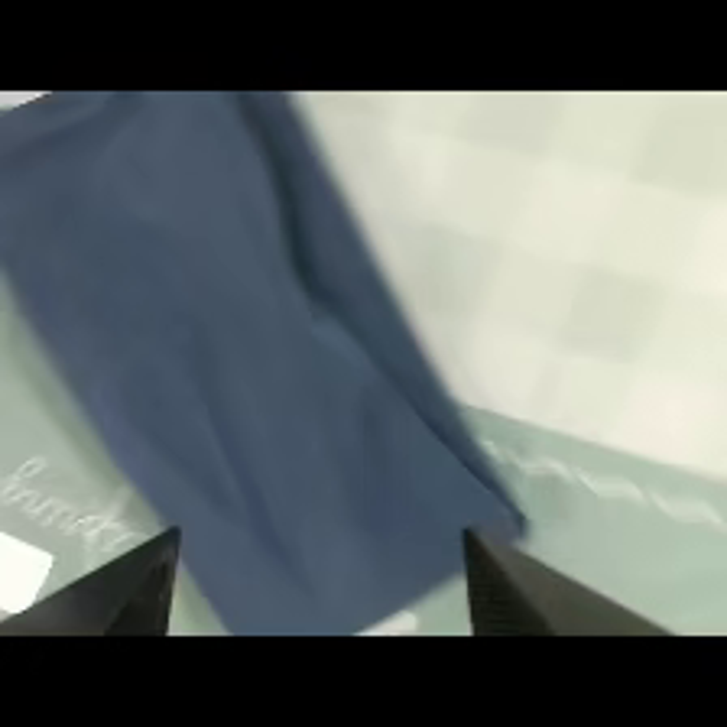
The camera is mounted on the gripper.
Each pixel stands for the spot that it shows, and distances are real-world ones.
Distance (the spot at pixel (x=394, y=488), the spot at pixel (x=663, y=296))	16 centimeters
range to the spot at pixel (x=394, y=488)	39 centimeters
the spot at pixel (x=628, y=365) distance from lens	35 centimeters
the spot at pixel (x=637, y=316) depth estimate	35 centimeters
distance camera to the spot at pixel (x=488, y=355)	37 centimeters
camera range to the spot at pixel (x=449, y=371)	38 centimeters
